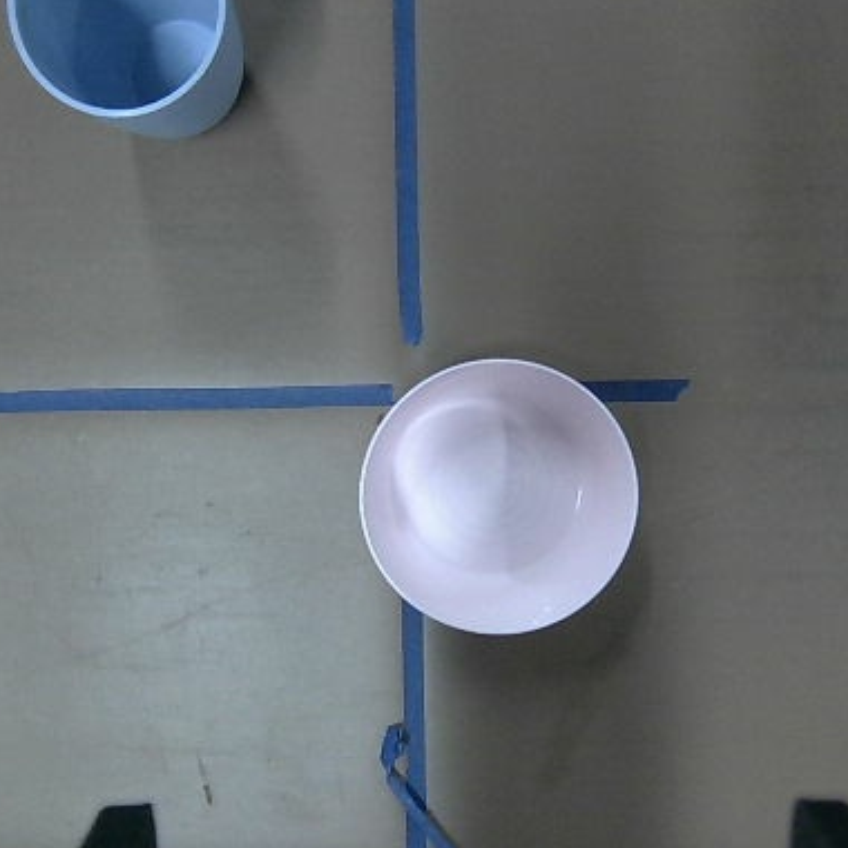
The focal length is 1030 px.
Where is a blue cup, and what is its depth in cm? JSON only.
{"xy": [121, 18], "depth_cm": 44.5}
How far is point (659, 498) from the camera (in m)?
0.484
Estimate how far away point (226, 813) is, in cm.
50.4
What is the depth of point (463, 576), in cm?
47.8
